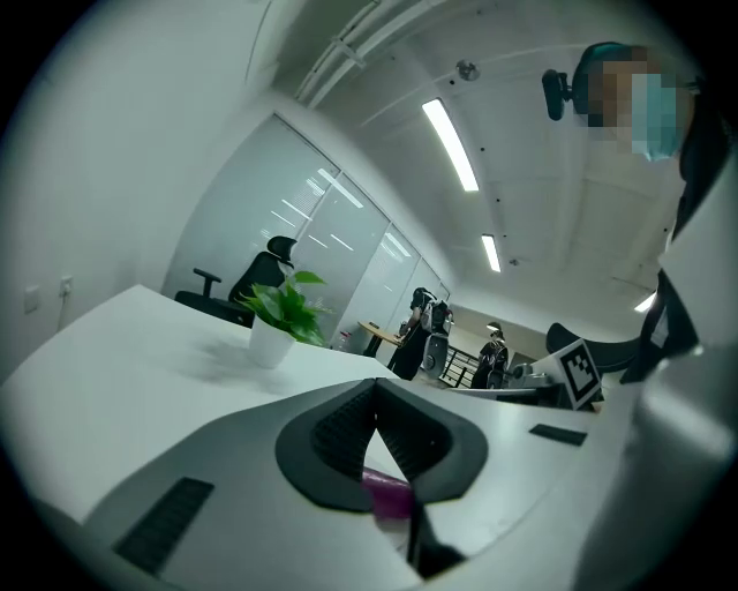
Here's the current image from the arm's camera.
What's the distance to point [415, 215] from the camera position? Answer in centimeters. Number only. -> 310.8
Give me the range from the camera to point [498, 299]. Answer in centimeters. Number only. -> 372.6
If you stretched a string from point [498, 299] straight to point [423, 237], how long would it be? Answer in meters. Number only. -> 2.457
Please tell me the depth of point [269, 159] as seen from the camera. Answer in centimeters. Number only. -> 144.3
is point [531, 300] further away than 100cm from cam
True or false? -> True
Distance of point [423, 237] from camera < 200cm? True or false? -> False
